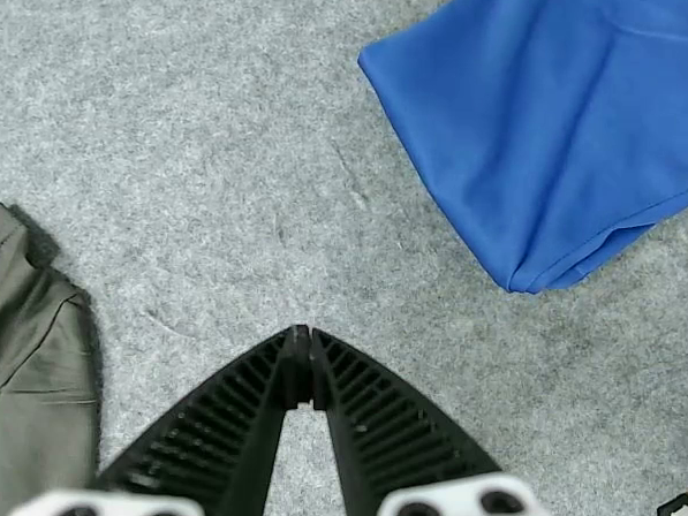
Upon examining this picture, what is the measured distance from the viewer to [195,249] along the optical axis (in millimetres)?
301

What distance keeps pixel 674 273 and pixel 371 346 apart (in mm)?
158

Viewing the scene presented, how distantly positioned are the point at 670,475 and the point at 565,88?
8.06 inches

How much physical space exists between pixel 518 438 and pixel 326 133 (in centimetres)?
19.3

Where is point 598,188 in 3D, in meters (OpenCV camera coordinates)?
(0.127, -0.035, 0.266)

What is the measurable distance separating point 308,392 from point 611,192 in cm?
21.0

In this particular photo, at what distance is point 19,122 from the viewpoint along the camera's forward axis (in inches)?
12.25

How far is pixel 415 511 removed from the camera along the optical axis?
7.4 cm

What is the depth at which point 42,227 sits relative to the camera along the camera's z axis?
1.019ft

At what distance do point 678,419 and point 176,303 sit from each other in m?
0.27

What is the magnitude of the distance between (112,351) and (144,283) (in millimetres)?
44

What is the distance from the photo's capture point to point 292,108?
11.67 inches

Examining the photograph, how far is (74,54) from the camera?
1.011 feet

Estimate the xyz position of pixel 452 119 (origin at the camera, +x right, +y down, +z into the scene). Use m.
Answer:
(0.056, -0.072, 0.272)

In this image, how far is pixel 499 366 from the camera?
10.98 inches

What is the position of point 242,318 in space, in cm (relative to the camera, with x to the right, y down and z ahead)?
(-5.7, 3.4, 29.5)

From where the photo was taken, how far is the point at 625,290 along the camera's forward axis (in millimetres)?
273

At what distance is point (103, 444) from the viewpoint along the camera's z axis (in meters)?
0.30
